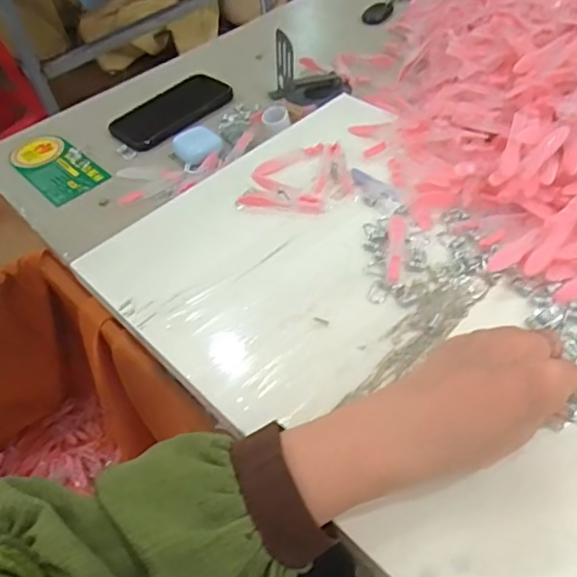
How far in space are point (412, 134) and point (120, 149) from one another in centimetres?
31.8

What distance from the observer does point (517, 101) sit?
51.0 centimetres

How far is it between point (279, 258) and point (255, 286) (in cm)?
3.5

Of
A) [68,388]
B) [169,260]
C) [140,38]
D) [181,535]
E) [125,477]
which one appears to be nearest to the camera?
[181,535]

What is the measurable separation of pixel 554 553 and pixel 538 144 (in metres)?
0.312

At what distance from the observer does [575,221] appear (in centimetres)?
42.5

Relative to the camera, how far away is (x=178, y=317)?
442 millimetres

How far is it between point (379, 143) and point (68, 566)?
1.443 feet

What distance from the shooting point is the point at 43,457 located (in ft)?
3.903

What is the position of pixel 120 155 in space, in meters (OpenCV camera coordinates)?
(-0.193, -0.152, 0.645)

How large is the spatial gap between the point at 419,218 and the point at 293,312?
0.146 metres

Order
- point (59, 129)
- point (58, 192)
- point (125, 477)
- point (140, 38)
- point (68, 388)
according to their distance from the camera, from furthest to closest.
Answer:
point (140, 38)
point (68, 388)
point (59, 129)
point (58, 192)
point (125, 477)

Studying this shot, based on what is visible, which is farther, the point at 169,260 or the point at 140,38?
the point at 140,38

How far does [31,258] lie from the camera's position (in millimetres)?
1005

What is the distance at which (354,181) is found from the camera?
52.9 centimetres

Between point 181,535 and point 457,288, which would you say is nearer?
point 181,535

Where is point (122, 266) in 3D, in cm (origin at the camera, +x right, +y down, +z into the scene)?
(-14.2, -1.9, 48.0)

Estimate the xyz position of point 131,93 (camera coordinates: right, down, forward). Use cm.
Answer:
(-20.8, -25.8, 74.3)

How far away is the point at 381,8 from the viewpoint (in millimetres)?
809

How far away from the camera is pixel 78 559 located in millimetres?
262

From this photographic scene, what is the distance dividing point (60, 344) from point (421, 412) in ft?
3.371

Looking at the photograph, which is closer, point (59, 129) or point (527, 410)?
point (527, 410)

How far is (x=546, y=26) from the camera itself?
544 millimetres
